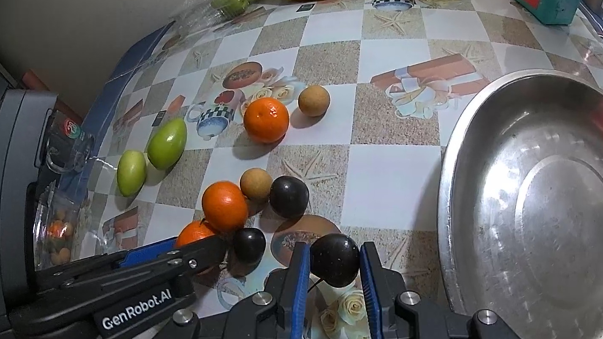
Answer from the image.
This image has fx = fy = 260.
Q: Let me know the depth of the orange at 265,116.
A: 18.6 cm
Q: Is the orange at 265,116's width bigger than 2 cm? Answer yes or no.
A: yes
Q: Find the real distance, not the image one, between the steel bowl at 514,246 and the orange at 265,116.
A: 19.8 cm
